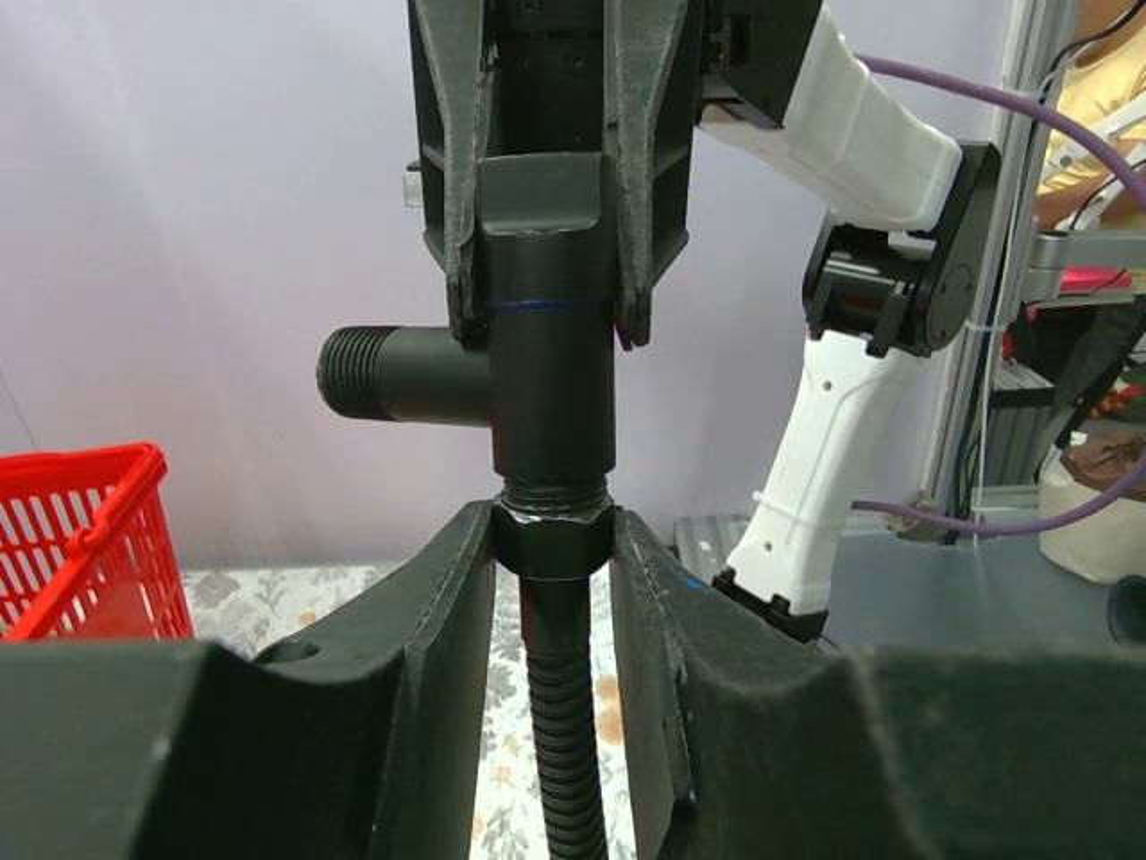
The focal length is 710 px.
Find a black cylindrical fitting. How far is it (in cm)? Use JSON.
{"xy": [380, 371], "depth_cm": 14.1}
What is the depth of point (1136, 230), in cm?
67.6
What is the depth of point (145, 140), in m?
0.649
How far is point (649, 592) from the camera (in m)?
0.093
